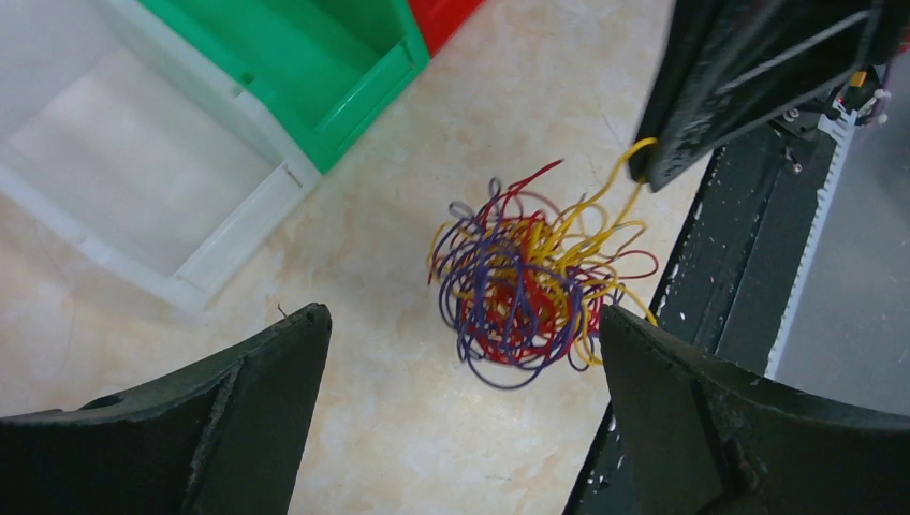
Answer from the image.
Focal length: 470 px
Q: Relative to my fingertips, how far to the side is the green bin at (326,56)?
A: 106 mm to the left
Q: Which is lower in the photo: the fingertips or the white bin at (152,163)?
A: the fingertips
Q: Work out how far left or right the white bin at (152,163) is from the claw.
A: 214 mm to the left
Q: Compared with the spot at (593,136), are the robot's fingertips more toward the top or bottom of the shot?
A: bottom
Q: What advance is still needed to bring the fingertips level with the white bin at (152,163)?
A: 172 mm
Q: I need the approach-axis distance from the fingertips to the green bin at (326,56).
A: 268 mm
